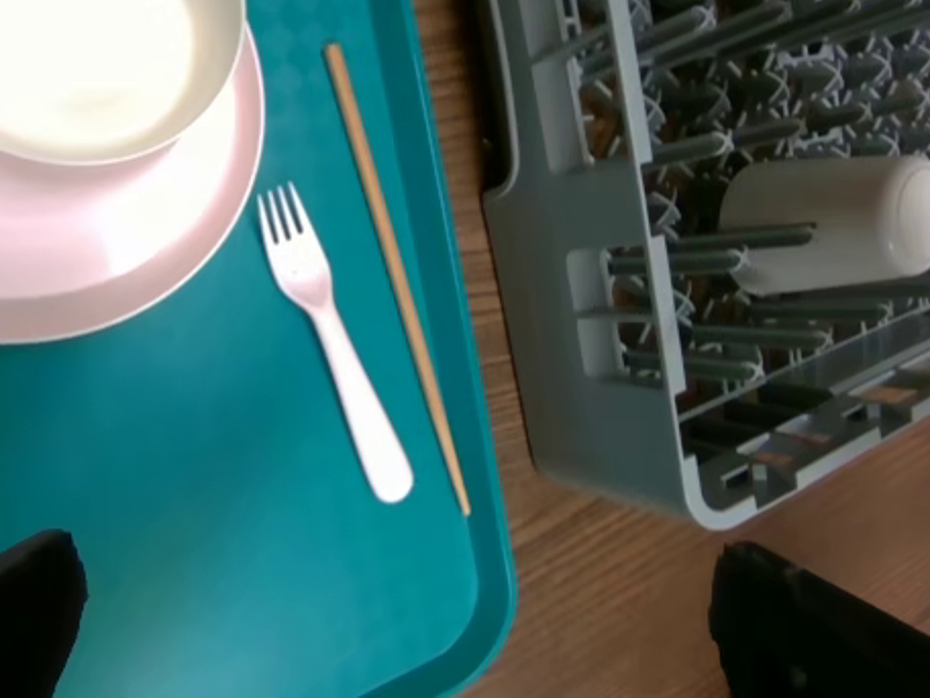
how much sideways and how much vertical for the gripper to target the bare wooden chopstick
(Unit: m) Answer in a sentence.
=> The sideways and vertical offset from the gripper's axis to the bare wooden chopstick is 0.026 meters to the left and 0.044 meters up.
How far is the white fork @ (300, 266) from the end of the gripper fingers? (Unit: m) Answer in a sentence.
=> The gap between the jaw tips and the white fork is about 0.217 meters.
Please say distance from gripper finger tip until the smooth teal plastic tray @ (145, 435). (Unit: m) Answer in a sentence.
=> From the fingertips, the distance to the smooth teal plastic tray comes to 0.215 meters.
